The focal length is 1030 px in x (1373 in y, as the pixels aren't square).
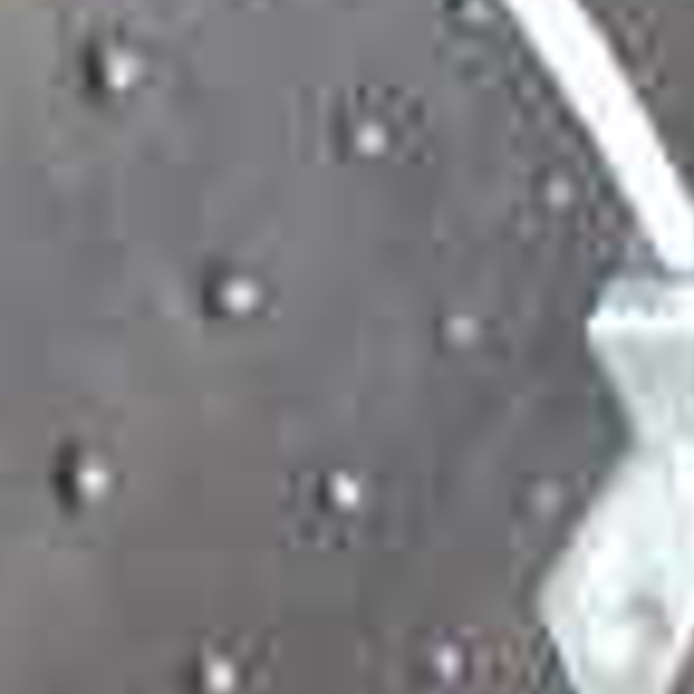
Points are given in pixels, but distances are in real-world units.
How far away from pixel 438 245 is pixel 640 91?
0.163ft

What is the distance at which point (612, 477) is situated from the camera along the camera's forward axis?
0.550 feet

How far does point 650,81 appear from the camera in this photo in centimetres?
17.3

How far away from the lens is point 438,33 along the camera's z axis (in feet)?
0.490

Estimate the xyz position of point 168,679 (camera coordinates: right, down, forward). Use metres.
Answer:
(-0.023, 0.031, 0.126)

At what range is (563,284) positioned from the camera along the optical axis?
0.531 ft

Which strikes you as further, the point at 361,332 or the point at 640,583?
the point at 640,583

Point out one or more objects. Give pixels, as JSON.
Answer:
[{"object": "cable", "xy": [563, 43]}]

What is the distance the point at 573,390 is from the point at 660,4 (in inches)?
2.24

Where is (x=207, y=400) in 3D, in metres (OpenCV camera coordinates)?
(-0.018, 0.005, 0.130)

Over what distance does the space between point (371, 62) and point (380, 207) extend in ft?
0.051

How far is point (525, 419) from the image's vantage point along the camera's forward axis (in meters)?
0.158

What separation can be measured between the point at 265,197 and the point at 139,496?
3.4 centimetres

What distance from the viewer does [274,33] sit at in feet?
0.442

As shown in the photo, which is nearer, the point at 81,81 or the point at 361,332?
the point at 81,81

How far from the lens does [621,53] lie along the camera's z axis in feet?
0.566

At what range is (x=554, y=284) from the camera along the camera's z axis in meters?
0.161
